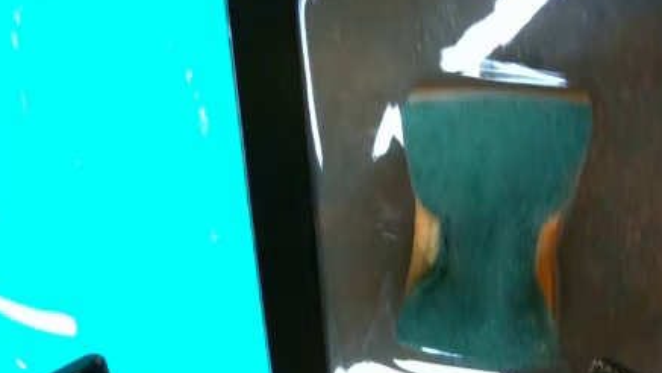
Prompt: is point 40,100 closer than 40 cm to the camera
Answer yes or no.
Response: Yes

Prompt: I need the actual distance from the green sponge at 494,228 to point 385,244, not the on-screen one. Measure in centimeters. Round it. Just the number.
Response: 5

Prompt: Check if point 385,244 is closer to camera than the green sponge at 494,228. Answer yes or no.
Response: No

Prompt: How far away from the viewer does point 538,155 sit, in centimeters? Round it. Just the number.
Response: 14

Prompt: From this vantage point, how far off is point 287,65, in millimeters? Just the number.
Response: 181

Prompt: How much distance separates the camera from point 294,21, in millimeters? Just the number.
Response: 183

